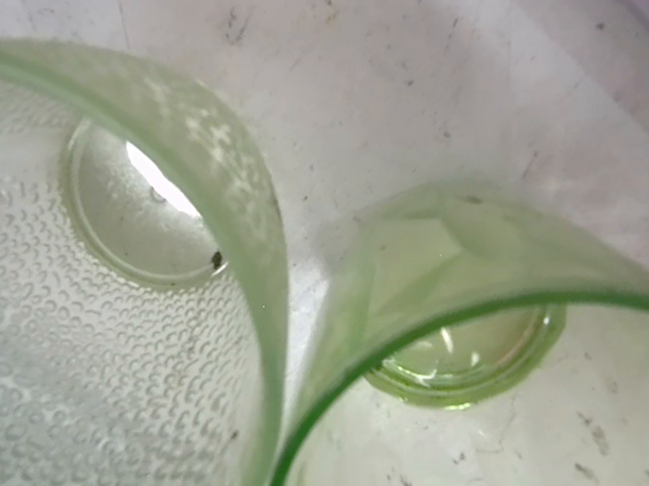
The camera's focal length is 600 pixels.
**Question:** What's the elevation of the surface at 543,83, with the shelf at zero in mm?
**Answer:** 0 millimeters

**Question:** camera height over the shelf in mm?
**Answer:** 138 millimeters

